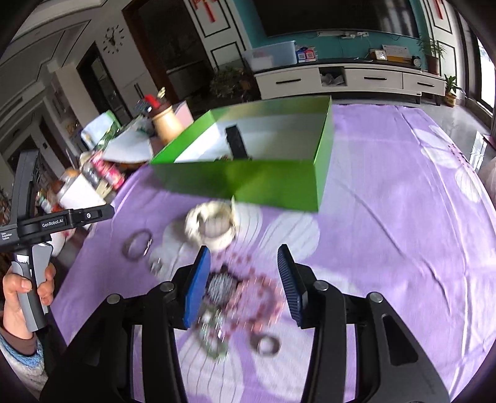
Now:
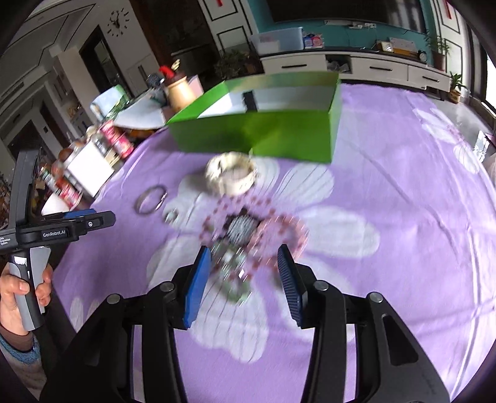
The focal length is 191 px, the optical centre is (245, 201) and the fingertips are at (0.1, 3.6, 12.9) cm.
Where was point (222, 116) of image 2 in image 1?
[198, 163]
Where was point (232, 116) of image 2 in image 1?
[209, 163]
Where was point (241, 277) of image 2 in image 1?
[219, 337]
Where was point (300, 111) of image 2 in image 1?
[283, 160]
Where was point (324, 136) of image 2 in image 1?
[310, 184]
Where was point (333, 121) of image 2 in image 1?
[319, 168]
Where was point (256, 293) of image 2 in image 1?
[233, 353]
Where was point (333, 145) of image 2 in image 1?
[321, 191]
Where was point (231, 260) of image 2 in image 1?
[210, 320]
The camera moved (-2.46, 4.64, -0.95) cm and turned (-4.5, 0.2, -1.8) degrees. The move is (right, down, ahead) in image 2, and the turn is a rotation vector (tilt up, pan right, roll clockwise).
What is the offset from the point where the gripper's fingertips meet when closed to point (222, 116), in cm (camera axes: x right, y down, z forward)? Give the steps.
Same point in image 1: (198, 163)
Lens distortion: too large to triangulate
Depth by eye ≈ 24.0 cm
Right of the camera ≈ -3.1 cm
Down from the camera ≈ -11.5 cm
Offset = (right, down, depth) - fingertips = (-3.1, -11.5, 24.0) - (0.1, 3.6, 12.9) = (-3.2, -15.1, 11.1) cm
Between the fingers? no
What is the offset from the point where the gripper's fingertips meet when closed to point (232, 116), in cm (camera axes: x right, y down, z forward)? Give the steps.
Same point in image 1: (209, 163)
Lens distortion: too large to triangulate
Depth by eye ≈ 23.3 cm
Right of the camera ≈ -1.7 cm
Down from the camera ≈ -11.1 cm
Offset = (right, down, depth) - fingertips = (-1.7, -11.1, 23.3) - (0.1, 3.6, 12.9) = (-1.8, -14.7, 10.4) cm
Between the fingers? no
